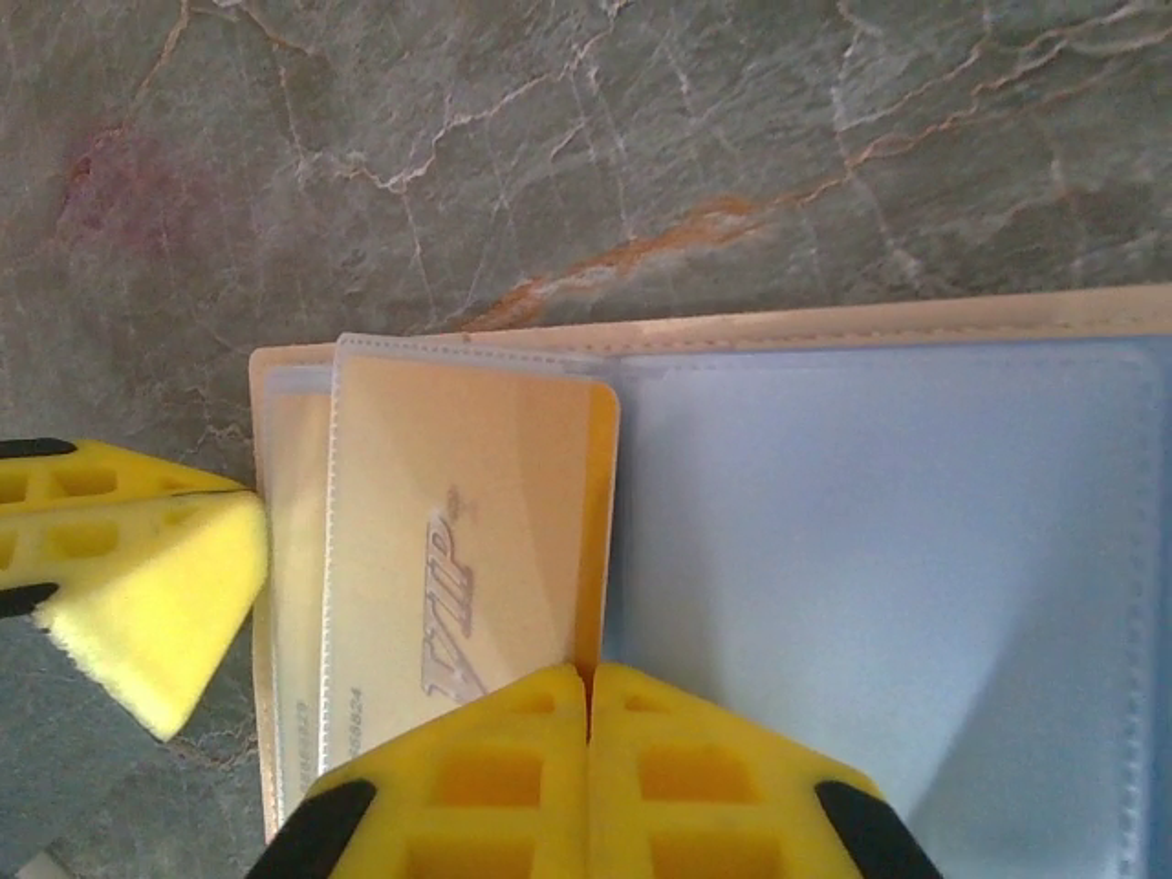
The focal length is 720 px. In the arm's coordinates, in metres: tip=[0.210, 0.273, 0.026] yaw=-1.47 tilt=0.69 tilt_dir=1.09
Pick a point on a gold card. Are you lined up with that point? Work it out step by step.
Gold card: pixel (458, 550)
Where the gripper would land if lowered straight down: (637, 674)
Error right in the picture ≈ -0.022 m
Error up in the picture ≈ 0.017 m
Picture right, in the arm's axes = (cos(yaw), sin(yaw)) = (cos(-1.47), sin(-1.47)) = (0.101, -0.995)
Picture up, in the arm's axes = (-sin(yaw), cos(yaw)) = (0.995, 0.101)
Move = error right · picture right + error up · picture up = -0.022 · (0.101, -0.995) + 0.017 · (0.995, 0.101) = (0.015, 0.024) m
Goal = tip + move = (0.210, 0.273) + (0.015, 0.024) = (0.225, 0.297) m
Length of the move = √(0.015² + 0.024²) = 0.028 m
Lined up (within 0.02 m)? 0.028 ≥ 0.02, so no
